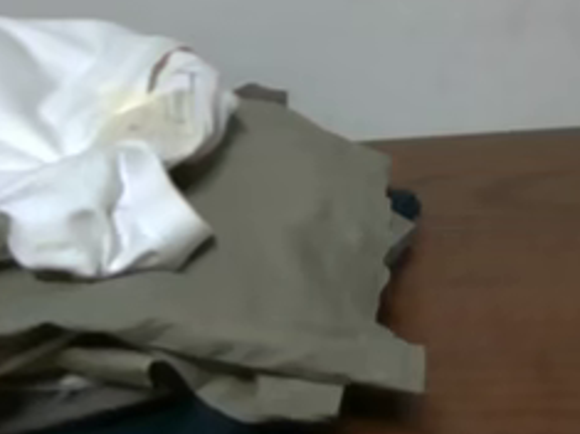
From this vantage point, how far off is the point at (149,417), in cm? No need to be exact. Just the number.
32
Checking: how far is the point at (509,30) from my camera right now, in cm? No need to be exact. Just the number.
57
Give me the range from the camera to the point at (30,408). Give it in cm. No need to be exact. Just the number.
32
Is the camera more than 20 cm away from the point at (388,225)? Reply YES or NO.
YES
